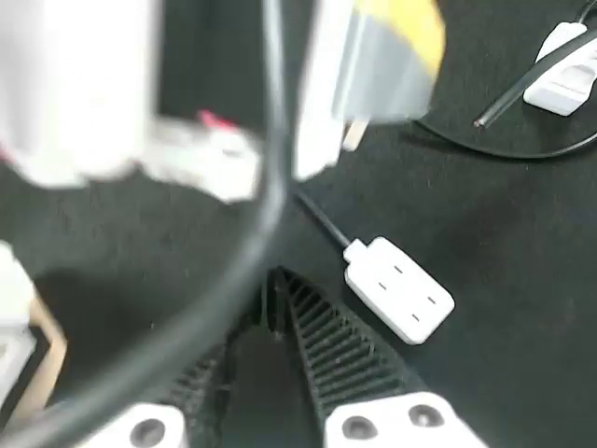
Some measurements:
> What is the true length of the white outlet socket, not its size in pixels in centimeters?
5.8 cm
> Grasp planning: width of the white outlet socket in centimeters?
3.3 cm
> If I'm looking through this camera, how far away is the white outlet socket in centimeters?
21.0 cm
